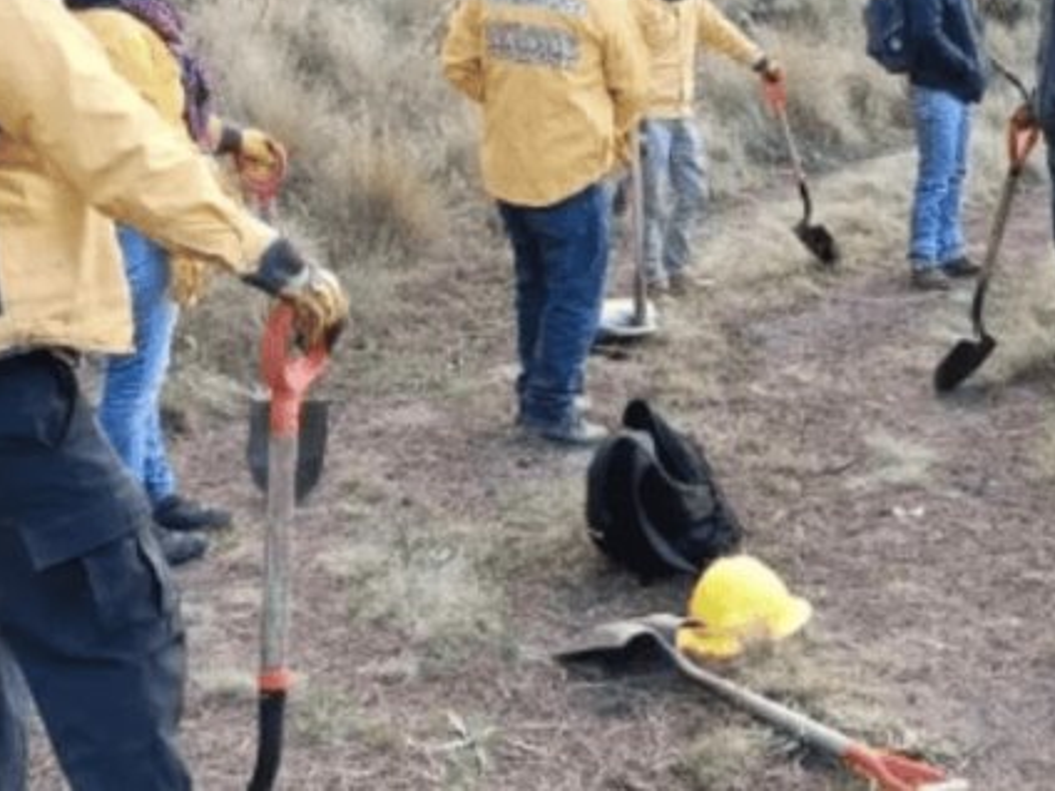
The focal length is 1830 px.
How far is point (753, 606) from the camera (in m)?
5.03
